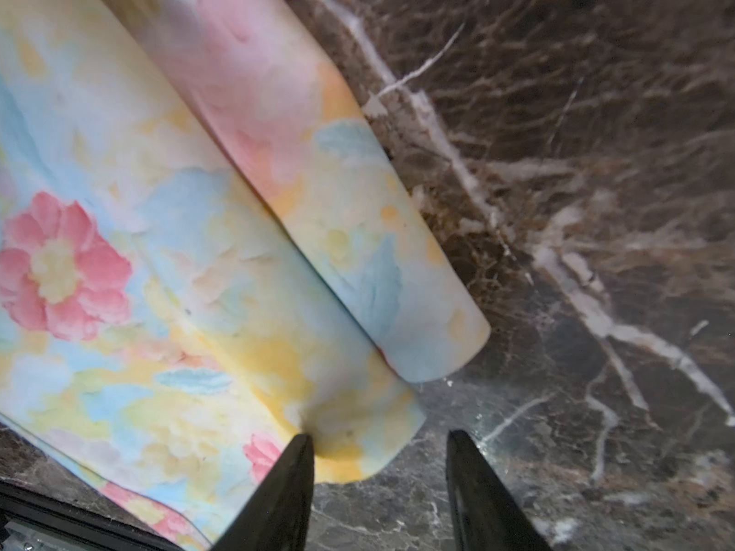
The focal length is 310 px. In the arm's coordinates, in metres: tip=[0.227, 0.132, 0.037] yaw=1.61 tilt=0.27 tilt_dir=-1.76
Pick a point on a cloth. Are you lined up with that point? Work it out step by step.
Cloth: at (171, 320)
Going straight down, the gripper lands at: (377, 449)
Offset right in the picture ≈ -0.064 m
Offset up in the picture ≈ 0.035 m
Picture right, in the arm's axes = (cos(yaw), sin(yaw)) = (cos(1.61), sin(1.61)) = (-0.039, 0.999)
Picture up, in the arm's axes = (-sin(yaw), cos(yaw)) = (-0.999, -0.039)
Move = offset right × picture right + offset up × picture up = -0.064 × (-0.039, 0.999) + 0.035 × (-0.999, -0.039) = (-0.032, -0.065) m
Target = tip + move = (0.227, 0.132) + (-0.032, -0.065) = (0.195, 0.067) m
Length of the move = √((-0.032)² + (-0.065)²) = 0.072 m
Lined up (within 0.02 m)? 0.072 ≥ 0.02, so no
